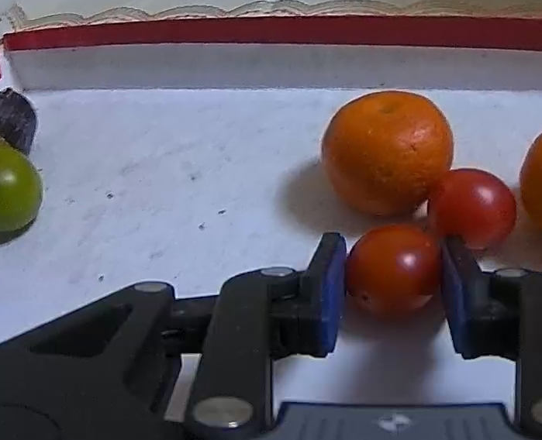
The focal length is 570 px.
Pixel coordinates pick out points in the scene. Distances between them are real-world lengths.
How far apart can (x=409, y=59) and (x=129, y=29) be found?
13.3 cm

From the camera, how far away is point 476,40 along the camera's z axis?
8.74 inches

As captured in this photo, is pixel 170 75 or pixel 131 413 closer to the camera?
pixel 131 413

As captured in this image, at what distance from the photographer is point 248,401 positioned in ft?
0.220

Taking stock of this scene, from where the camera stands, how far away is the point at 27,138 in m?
0.241

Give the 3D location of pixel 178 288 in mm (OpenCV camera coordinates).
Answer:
(-31, 23, 190)

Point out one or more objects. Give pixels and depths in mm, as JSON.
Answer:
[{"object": "small shiny red tomato", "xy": [394, 270], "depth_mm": 134}]

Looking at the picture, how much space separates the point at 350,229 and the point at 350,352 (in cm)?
4.8

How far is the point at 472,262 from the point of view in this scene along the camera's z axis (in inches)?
4.53

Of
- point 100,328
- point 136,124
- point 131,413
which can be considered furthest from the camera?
point 136,124

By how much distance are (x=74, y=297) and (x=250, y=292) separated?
0.122 meters

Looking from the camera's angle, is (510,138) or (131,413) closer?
(131,413)

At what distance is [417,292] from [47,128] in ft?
0.673

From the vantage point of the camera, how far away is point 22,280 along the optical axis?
20.3 cm

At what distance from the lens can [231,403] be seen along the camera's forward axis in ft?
0.217

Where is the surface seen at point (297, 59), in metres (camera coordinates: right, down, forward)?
(0.011, -0.071, 0.248)

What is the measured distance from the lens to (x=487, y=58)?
22.5cm

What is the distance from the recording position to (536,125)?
0.695 ft
